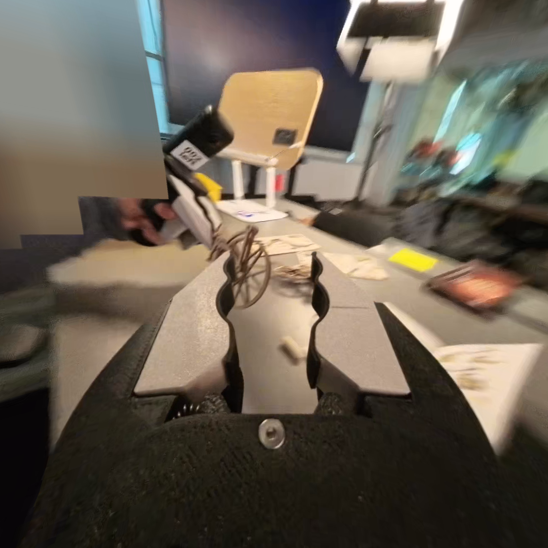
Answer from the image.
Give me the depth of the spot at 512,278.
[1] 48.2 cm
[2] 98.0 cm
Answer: 1
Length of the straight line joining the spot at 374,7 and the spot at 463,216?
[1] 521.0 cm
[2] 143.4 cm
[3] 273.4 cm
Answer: 1
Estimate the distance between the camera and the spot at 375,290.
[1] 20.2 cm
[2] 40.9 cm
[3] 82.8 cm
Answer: 2
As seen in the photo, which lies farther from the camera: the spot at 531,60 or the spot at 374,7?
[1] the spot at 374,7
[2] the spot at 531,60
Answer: 2
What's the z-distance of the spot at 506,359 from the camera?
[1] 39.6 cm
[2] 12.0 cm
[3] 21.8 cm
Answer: 3
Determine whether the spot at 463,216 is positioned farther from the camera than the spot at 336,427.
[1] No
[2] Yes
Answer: 2
